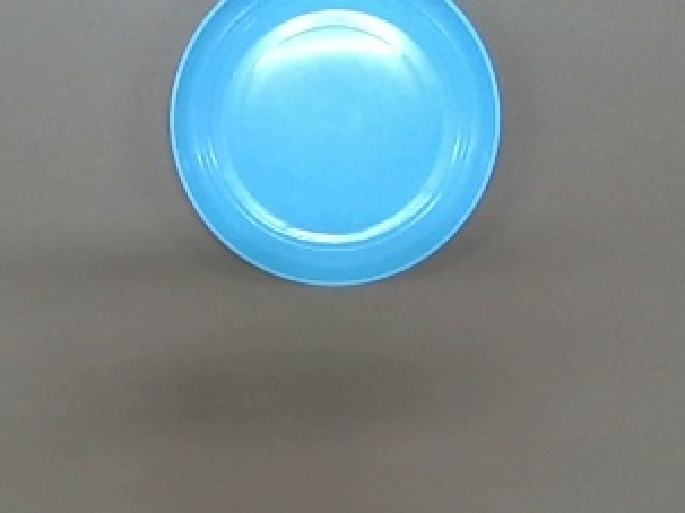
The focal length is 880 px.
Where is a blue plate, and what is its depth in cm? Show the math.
Location: (335, 118)
Edge pixels: (168, 119), (500, 119)
Span in the image = 500 - 168 = 332 px
Actual span ≈ 19.9 cm
Depth = focal length × actual span / span in the image = 880 × 19.9 / 332 = 52.7 cm
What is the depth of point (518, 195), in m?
0.56
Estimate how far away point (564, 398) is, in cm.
58.5
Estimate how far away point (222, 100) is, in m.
0.53
